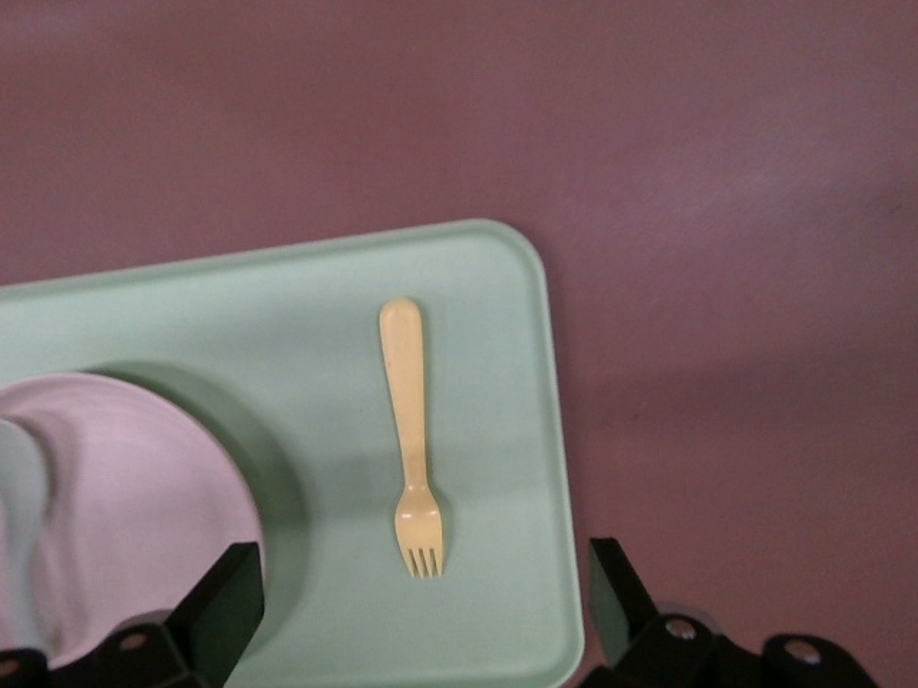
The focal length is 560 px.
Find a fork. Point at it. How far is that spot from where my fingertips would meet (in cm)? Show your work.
Where the fingertips would meet: at (426, 548), depth: about 16.4 cm
Fork: at (419, 523), depth: about 30.3 cm
Forward = object depth - fingertip depth = 30.3 - 16.4 = 13.9 cm
Right of the fingertips: about -1.3 cm
Down from the fingertips: about 3.7 cm
Total distance = sqrt(forward^2 + right^2 + down^2) = sqrt(13.9^2 + (-1.3)^2 + 3.7^2) = 14.4 cm
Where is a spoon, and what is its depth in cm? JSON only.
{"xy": [23, 472], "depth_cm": 30.3}
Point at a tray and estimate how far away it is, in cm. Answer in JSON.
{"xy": [260, 340], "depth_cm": 30.2}
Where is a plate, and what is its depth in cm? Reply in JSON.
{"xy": [151, 500], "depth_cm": 31.7}
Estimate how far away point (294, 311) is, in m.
0.299
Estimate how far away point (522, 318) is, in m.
0.289
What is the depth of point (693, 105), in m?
0.271
